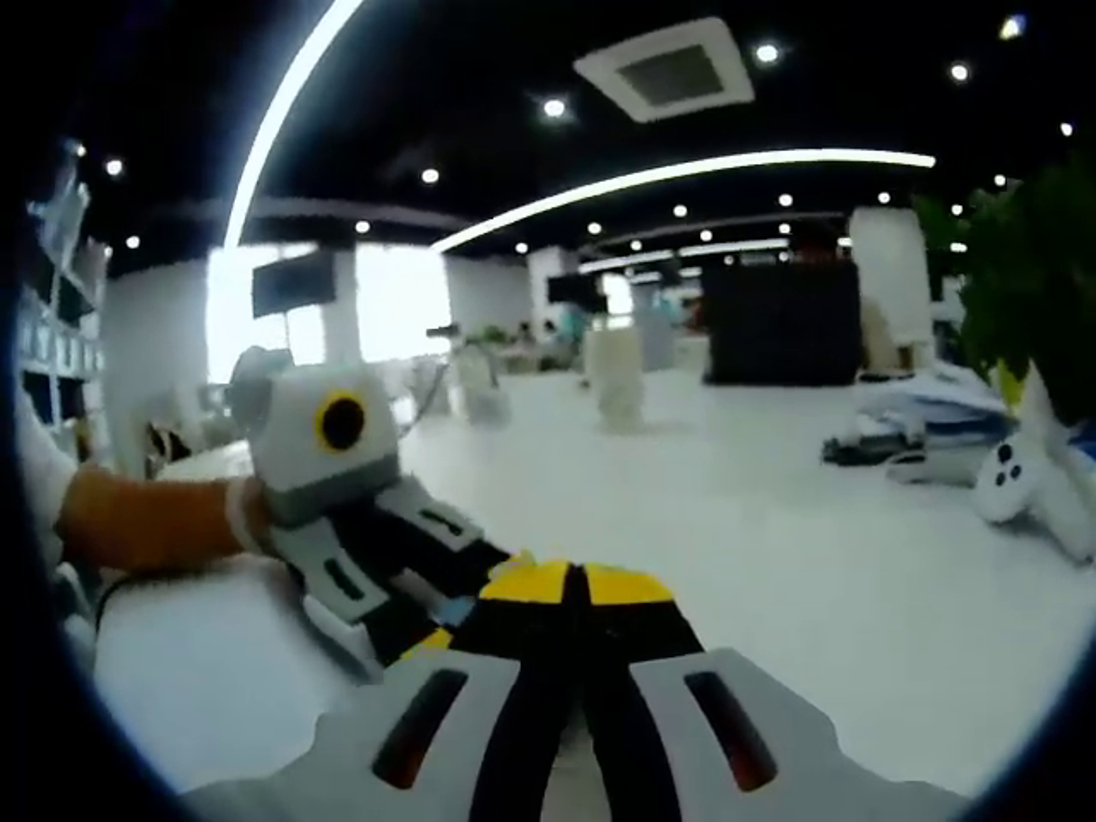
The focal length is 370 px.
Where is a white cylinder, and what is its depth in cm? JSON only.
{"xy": [613, 351], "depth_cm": 44.4}
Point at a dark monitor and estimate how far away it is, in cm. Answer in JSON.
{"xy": [302, 281], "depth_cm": 168.9}
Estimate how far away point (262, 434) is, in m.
0.112
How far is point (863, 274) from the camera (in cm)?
379.7
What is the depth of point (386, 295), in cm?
466.1
